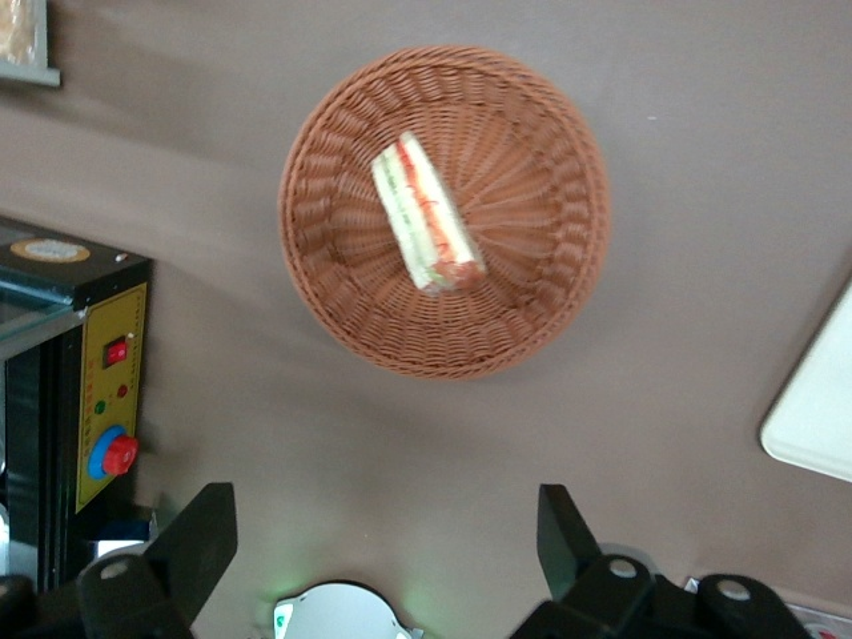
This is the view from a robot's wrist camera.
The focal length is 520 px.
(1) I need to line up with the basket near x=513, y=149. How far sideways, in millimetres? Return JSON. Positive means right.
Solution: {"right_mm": 90}
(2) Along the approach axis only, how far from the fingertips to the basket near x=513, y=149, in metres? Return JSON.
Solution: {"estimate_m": 0.337}
